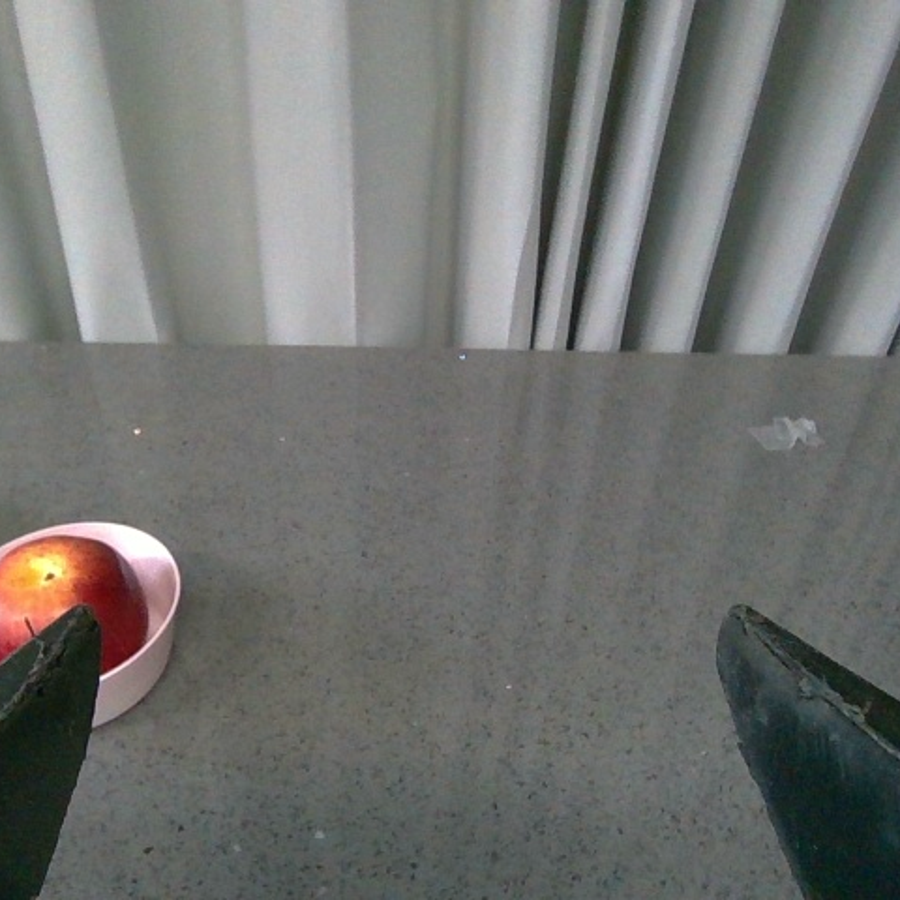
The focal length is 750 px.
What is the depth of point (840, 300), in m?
0.69
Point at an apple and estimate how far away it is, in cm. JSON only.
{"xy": [57, 572], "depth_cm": 34.6}
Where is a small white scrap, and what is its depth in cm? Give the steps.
Position in the image: (779, 435)
Opposite edges: (750, 433), (816, 433)
Size in the image = 816 - 750 = 66 px
True size ≈ 5.3 cm
Distance = focal length * true size / size in the image = 750 * 5.3 / 66 = 60.2 cm
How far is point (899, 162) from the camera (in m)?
0.61
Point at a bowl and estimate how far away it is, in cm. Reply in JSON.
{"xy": [124, 685], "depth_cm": 35.8}
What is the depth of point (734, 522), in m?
0.50
